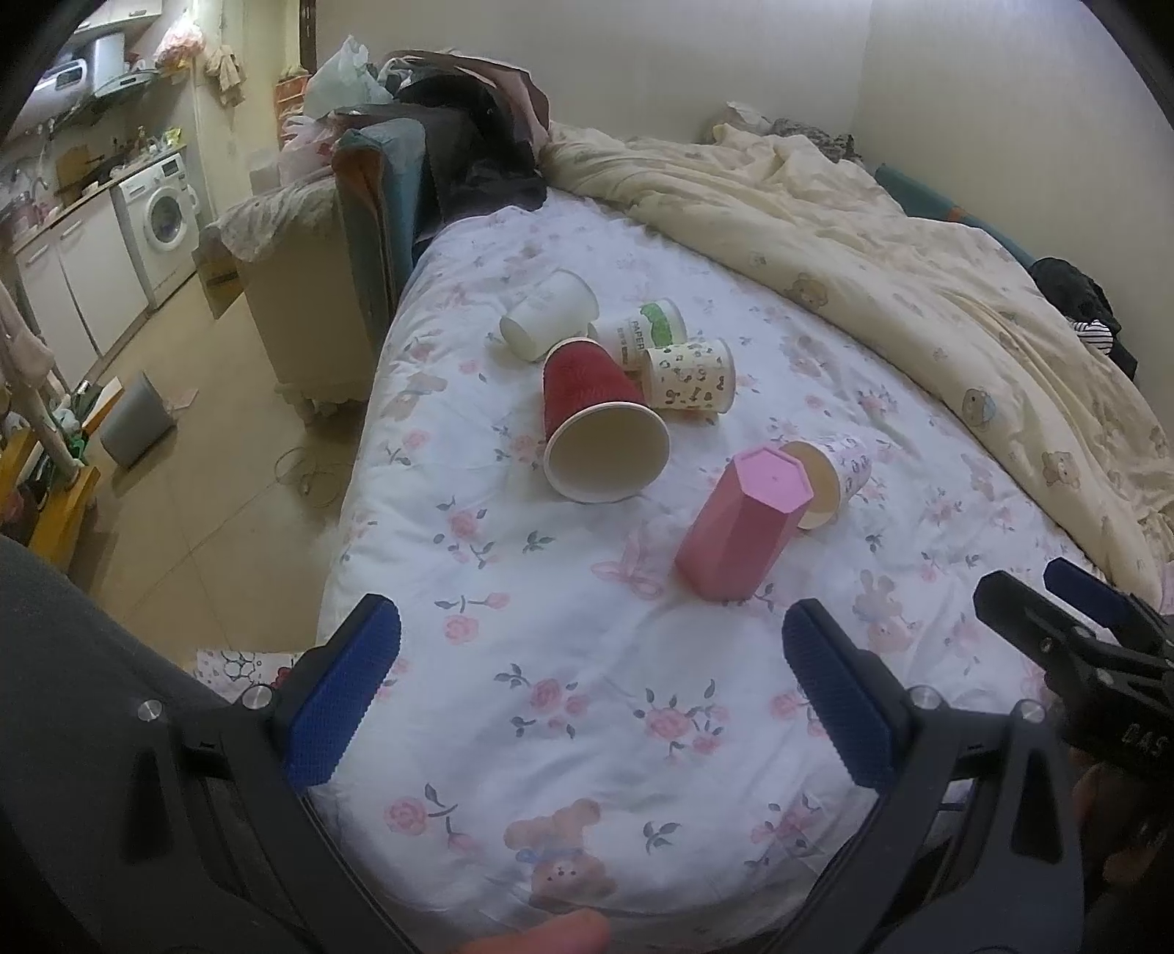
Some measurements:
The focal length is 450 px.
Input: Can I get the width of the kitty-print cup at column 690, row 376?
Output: 3.2 in
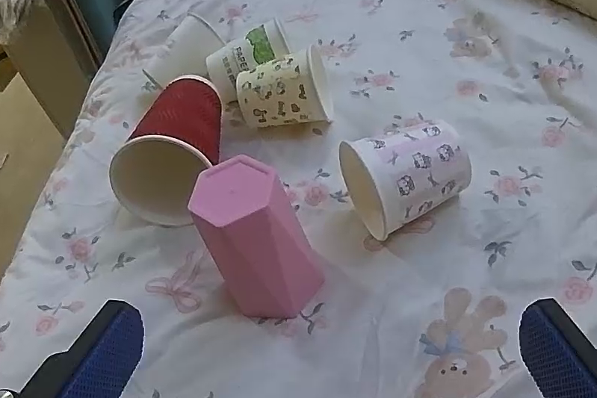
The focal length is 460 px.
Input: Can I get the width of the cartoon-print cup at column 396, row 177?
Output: 2.2 in
